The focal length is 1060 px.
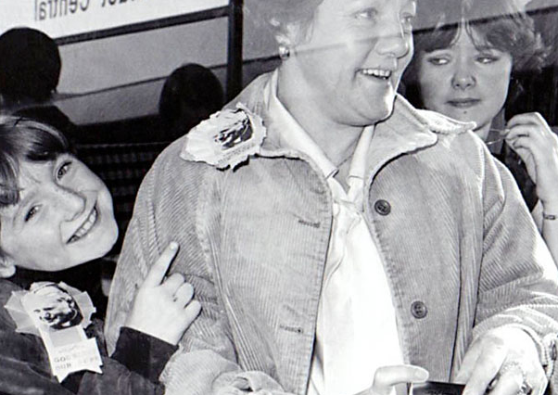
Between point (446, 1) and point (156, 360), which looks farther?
point (156, 360)

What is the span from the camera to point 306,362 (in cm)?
177

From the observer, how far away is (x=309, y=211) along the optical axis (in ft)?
5.79

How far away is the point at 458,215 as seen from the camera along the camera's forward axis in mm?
1723

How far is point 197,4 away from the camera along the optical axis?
1885 mm

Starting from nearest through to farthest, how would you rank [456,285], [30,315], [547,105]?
[547,105], [456,285], [30,315]

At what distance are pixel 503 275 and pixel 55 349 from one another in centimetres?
99

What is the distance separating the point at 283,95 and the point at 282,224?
222mm

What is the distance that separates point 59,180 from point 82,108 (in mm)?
161

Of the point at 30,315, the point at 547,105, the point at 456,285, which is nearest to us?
the point at 547,105

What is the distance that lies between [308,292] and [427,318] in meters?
0.20

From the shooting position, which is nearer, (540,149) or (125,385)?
(540,149)

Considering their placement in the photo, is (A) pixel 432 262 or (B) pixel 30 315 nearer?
(A) pixel 432 262

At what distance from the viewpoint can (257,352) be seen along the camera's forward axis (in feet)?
6.04

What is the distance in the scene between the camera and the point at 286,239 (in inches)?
70.2

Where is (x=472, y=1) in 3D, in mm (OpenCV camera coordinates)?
(275, -279, 1530)

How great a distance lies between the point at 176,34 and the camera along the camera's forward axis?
194 cm

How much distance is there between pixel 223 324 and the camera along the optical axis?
1.89 m

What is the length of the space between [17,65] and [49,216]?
37cm

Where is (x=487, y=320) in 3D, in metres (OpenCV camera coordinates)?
(0.34, 0.20, 1.72)

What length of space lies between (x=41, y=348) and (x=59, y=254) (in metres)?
0.20

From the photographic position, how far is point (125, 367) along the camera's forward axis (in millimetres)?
2036

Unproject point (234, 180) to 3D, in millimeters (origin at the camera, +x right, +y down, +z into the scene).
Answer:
(-76, -30, 1848)
